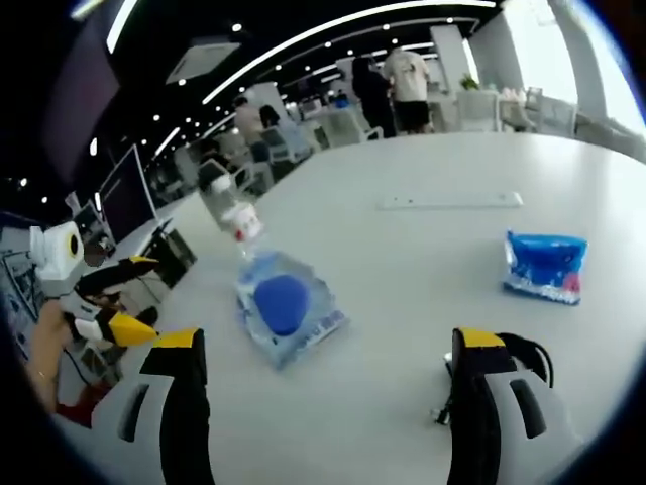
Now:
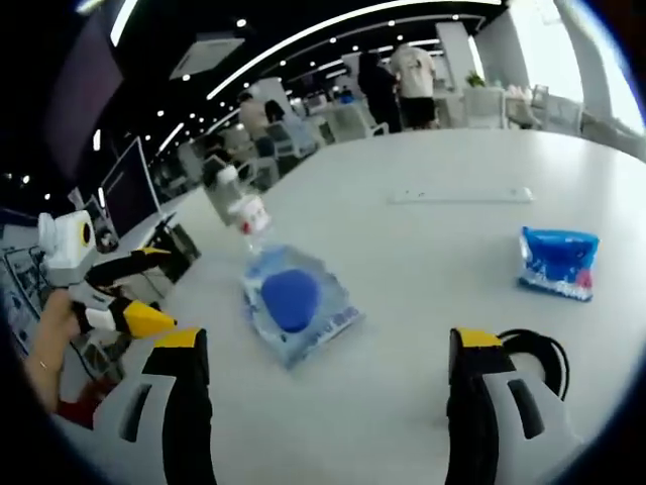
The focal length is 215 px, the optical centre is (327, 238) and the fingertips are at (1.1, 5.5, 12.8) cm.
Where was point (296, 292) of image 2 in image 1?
[286, 297]
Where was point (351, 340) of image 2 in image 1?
[338, 343]
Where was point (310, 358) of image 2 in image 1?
[300, 360]
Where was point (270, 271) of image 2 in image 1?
[262, 276]
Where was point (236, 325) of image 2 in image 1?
[231, 329]
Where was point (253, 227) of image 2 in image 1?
[246, 235]
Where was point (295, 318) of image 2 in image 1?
[285, 323]
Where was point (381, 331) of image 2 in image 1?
[367, 335]
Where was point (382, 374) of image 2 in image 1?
[368, 376]
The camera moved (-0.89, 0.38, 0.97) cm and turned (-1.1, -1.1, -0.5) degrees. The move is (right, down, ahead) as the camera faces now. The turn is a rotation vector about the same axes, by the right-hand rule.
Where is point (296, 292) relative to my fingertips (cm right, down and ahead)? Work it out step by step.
Same point in image 1: (286, 297)
Lens distortion: small
With the camera's turn undone = (286, 297) rotated by (1.1, 1.1, 0.5) degrees = (290, 292)
Shift in x = 290 - 296 = -6 px, too small to triangulate
Depth: about 27.3 cm
Right of the camera: about -4.1 cm
Down from the camera: about 7.1 cm
Offset = (right, down, depth) - fingertips = (-4.1, 7.1, 27.3) - (1.1, 5.5, 12.8) = (-5.2, 1.6, 14.5) cm
Between the fingers? no
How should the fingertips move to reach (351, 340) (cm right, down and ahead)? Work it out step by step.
Same point in image 1: (338, 343)
Lens distortion: small
With the camera's turn undone = (338, 343) rotated by (1.1, 1.1, 0.5) degrees = (341, 338)
Shift in x = 341 - 351 = -10 px
Pixels from centre = 341 - 327 = 14 px
Depth = (focal length * move right - pixels from centre * move ahead) / shift = (215 * (-0.89) - 14 * 0.97) / (-10) = (-191.35 - 13.58) / (-10) = -204.93 / (-10) = 20.5 cm
Right of the camera: about 2.6 cm
Down from the camera: about 10.6 cm
Offset = (right, down, depth) - fingertips = (2.6, 10.6, 20.5) - (1.1, 5.5, 12.8) = (1.5, 5.1, 7.7) cm
Between the fingers? no
